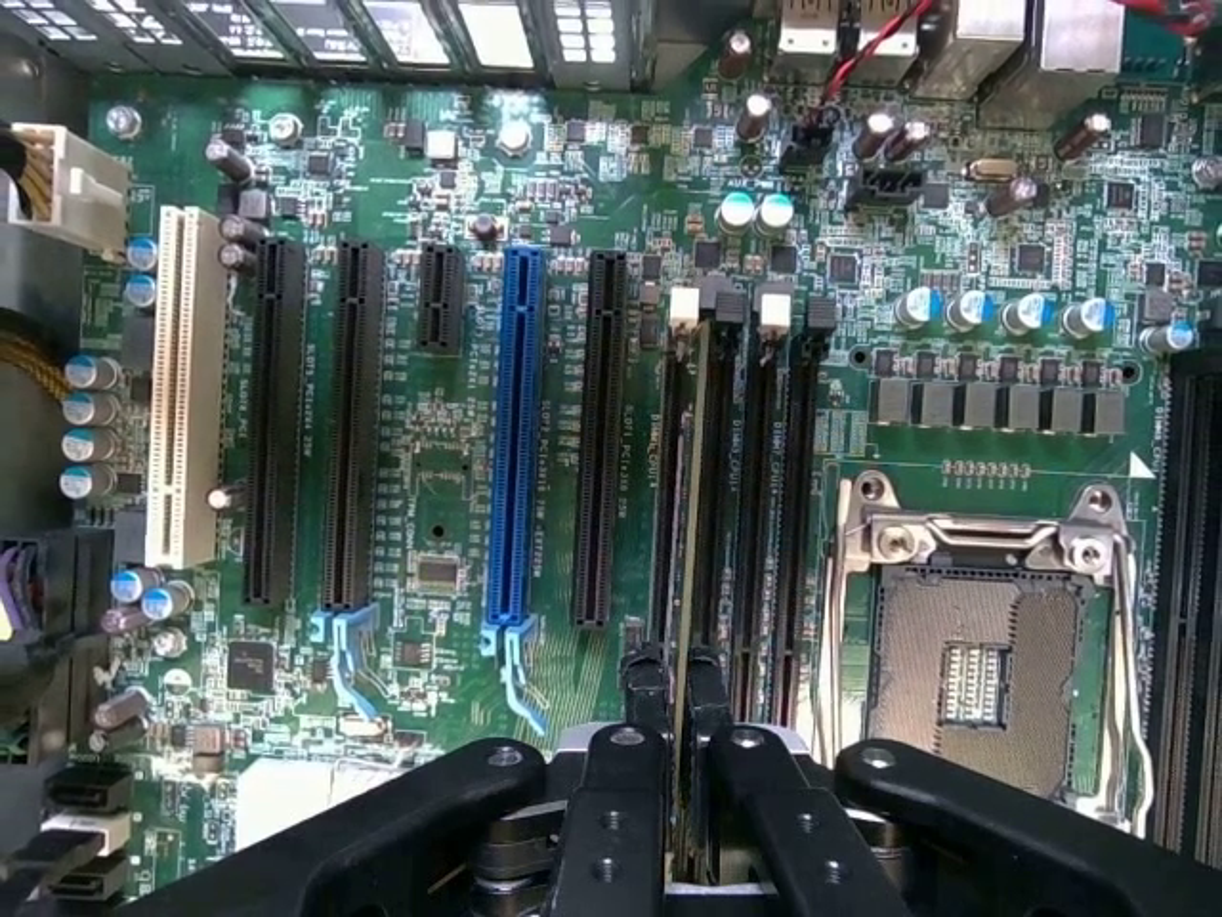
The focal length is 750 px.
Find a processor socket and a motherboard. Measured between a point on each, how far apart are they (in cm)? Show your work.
Processor socket: pixel (976, 671), depth: about 18.5 cm
Motherboard: pixel (442, 554), depth: about 19.0 cm
Offset across the image: about 13.6 cm
Depth offset = 19.0 - 18.5 = 0.5 cm
Straight-line distance = sqrt(offset across the image^2 + depth offset^2) = sqrt(13.6^2 + 0.5^2) = 13.6 cm
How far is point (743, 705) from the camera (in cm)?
18.5
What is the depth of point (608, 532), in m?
0.183
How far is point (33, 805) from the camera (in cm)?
18.7
